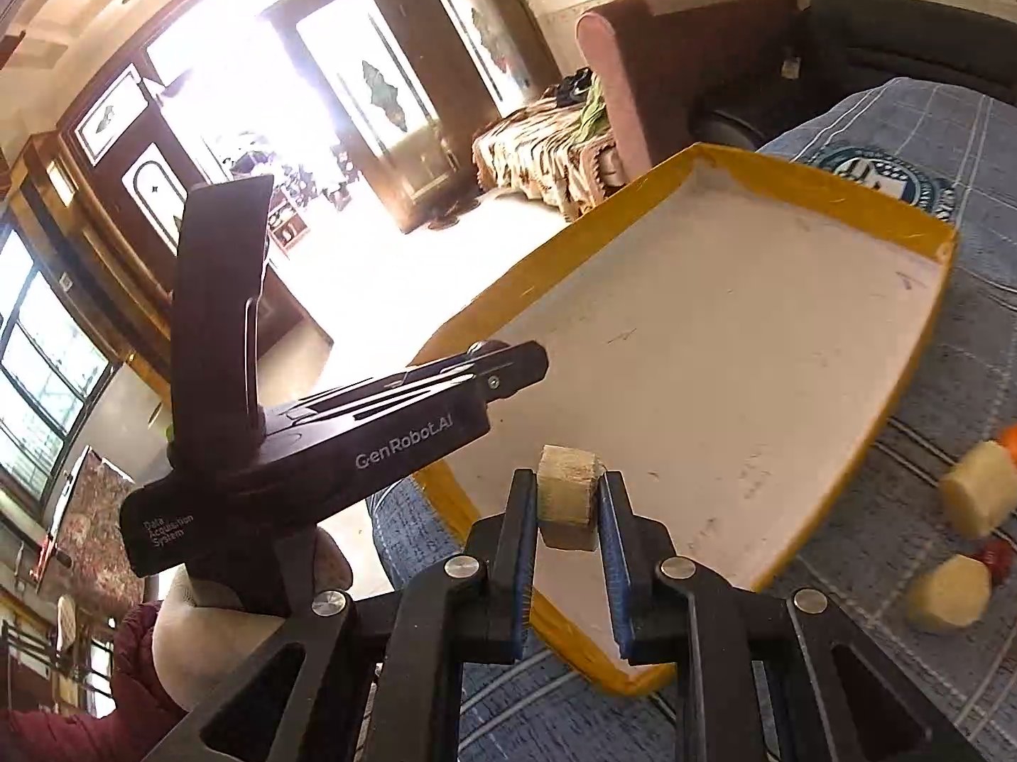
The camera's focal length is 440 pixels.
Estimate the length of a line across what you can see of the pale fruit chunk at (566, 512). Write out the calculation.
Actual size ≈ 2.9 cm
Edges: (562, 550), (573, 448)
Size in the image = √((573 - 562)² + (550 - 448)²) = 103 px
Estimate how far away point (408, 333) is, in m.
1.916
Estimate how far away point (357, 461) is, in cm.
10.2
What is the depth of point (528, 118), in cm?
219.9
